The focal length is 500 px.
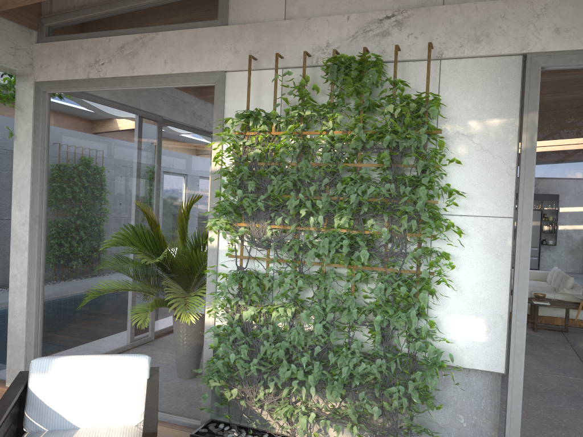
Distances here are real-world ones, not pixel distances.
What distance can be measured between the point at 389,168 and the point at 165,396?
2446 millimetres

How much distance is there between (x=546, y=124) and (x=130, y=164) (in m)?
2.98

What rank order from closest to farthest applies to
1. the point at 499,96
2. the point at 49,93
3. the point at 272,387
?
the point at 499,96
the point at 272,387
the point at 49,93

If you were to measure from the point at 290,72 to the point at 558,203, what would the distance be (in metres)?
1.83

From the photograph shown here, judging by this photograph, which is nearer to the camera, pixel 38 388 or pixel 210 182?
pixel 38 388

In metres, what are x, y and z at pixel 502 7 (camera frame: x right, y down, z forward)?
(1.25, -1.25, 3.00)

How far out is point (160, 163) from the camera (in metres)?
3.92

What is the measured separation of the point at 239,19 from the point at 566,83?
7.21 feet

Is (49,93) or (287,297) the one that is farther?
(49,93)

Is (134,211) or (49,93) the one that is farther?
(49,93)

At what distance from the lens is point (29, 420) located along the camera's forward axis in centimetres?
276

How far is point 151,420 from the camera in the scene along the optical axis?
2.50 metres

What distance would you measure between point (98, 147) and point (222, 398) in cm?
223

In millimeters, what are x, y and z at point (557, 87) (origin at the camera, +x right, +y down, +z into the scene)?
(1553, -765, 2945)

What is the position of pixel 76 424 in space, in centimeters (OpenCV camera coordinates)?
(-119, 114, 279)

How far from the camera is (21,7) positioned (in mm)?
4143

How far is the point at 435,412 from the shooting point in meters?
3.25

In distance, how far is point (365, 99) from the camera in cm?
332

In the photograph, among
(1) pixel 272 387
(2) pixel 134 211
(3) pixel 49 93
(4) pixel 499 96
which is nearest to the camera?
(4) pixel 499 96

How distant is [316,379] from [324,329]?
33 centimetres

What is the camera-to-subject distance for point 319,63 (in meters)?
3.40

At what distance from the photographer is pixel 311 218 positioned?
3212 mm

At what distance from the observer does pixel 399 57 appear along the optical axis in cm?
321
